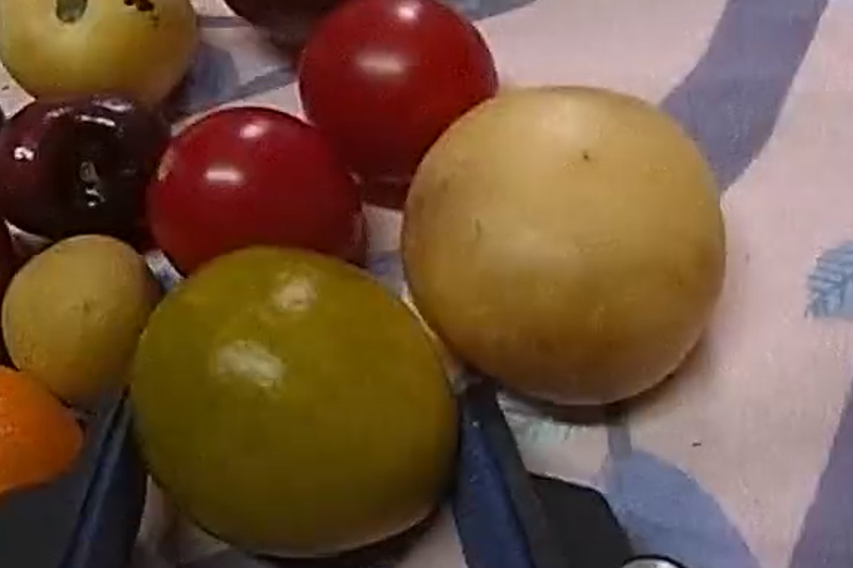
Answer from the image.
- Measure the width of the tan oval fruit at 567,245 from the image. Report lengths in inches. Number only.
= 1.7
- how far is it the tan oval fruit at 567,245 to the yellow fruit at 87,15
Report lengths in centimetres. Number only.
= 9.5
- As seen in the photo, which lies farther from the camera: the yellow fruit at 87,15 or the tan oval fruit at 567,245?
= yellow fruit
